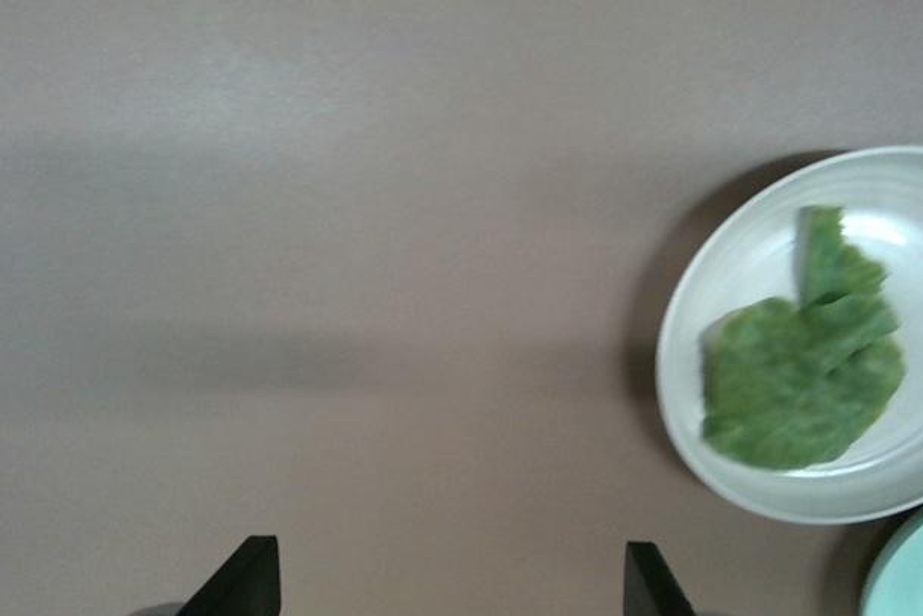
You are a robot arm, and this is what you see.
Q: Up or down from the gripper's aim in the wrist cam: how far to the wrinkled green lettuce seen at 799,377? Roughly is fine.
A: up 3 centimetres
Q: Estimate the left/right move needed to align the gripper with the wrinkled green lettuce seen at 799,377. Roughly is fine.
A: right 17 centimetres
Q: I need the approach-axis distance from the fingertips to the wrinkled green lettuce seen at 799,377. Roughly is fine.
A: 14 centimetres
